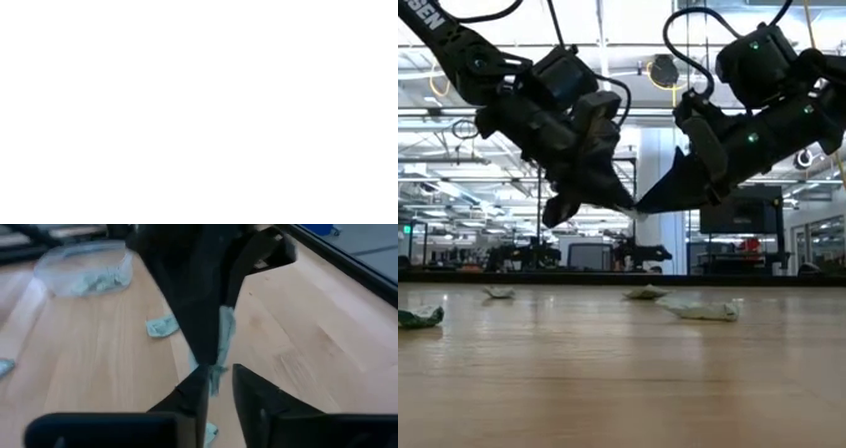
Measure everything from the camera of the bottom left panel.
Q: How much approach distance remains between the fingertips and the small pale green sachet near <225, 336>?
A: 1.4 centimeters from the fingertips.
